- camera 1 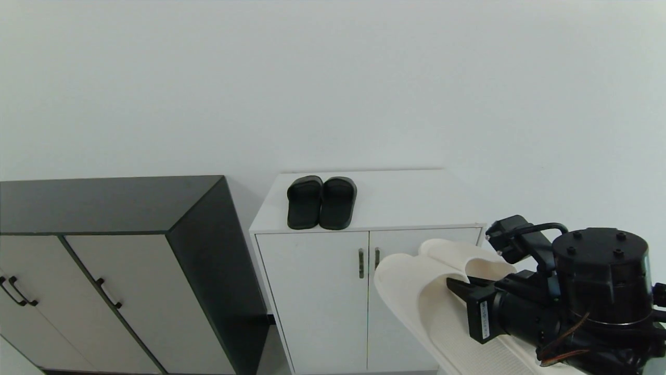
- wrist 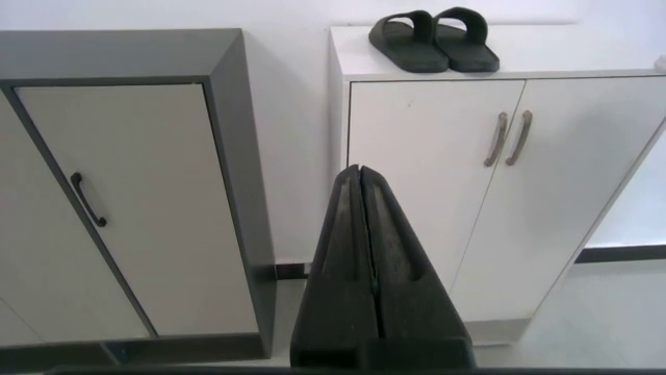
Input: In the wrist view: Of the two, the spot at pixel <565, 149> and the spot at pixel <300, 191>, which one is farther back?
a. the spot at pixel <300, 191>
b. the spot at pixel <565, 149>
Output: a
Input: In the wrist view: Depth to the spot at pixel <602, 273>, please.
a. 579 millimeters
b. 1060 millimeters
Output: b
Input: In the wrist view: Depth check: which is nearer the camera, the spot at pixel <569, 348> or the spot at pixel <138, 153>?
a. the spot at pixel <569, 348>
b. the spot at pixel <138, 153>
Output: b
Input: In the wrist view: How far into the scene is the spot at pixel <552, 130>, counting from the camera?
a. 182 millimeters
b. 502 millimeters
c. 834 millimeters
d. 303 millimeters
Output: b
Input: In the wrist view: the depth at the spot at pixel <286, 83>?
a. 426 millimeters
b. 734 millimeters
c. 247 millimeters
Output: b
